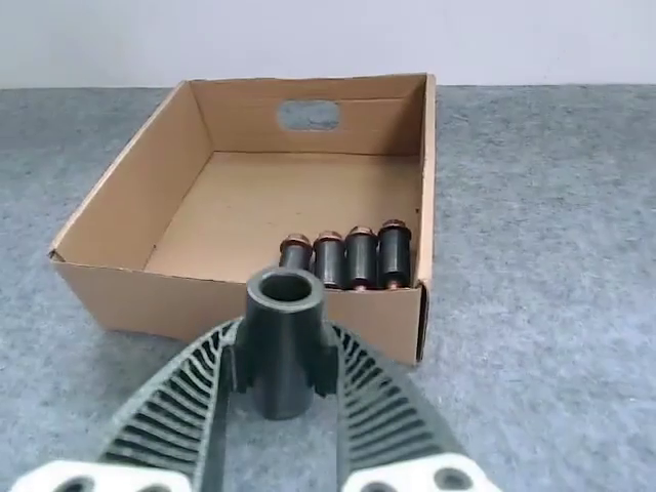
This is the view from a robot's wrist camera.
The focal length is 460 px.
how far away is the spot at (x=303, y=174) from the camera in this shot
0.352 metres

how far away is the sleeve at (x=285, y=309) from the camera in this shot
0.104 metres

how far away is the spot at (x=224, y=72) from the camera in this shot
0.471 metres

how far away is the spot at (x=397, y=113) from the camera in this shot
0.328 metres

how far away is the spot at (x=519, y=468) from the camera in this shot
0.193 metres

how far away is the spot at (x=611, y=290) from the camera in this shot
0.249 metres

